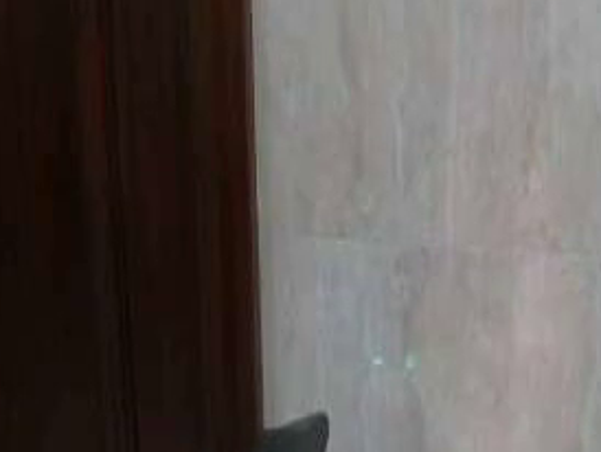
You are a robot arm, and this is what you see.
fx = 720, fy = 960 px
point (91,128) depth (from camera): 81.3 cm
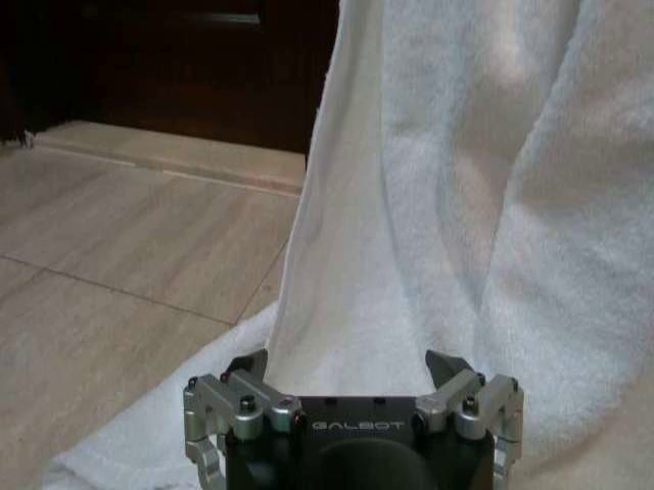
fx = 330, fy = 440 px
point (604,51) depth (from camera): 15.1 cm
